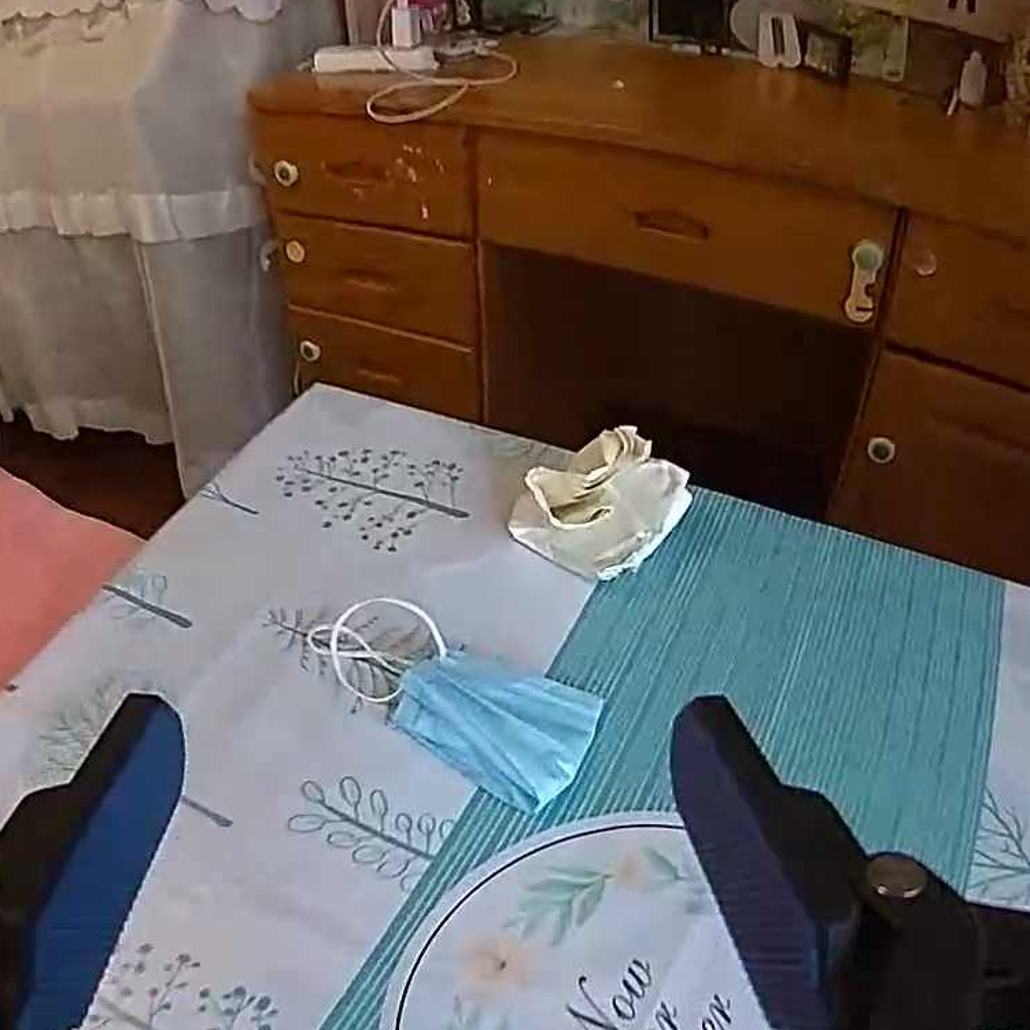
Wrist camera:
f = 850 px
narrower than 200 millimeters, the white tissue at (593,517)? yep
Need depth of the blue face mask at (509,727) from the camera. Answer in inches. roughly 14.2 inches
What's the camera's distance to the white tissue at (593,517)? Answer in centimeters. roughly 42.2 centimeters
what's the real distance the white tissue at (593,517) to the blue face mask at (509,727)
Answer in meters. roughly 0.118 meters
